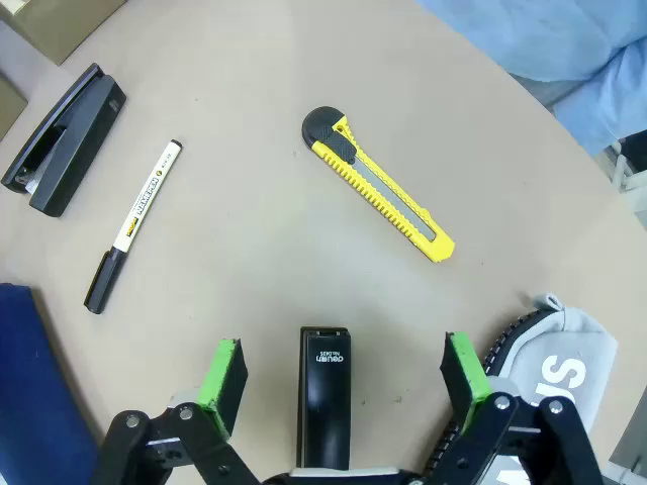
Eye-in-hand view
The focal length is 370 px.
Input: Find the depth of the surface at (123, 301). Measure in centimetres. Roughly is fine. Format: JSON
Output: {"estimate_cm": 23}
Input: how far away is the surface at (331, 241) from the camera in this shot
Measure in centimetres. Roughly is fine. Format: JSON
Output: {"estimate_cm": 25}
Input: How far off is the surface at (573, 218) from whoever took this picture, in centimetres? Roughly is fine. Format: JSON
Output: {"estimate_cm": 29}
Input: Is the surface at (36, 245) at less than 35 centimeters from the camera? Format: JSON
Output: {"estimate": true}
Input: The surface at (493, 321): more than 40 centimeters from the lens or not? Format: JSON
Output: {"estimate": false}
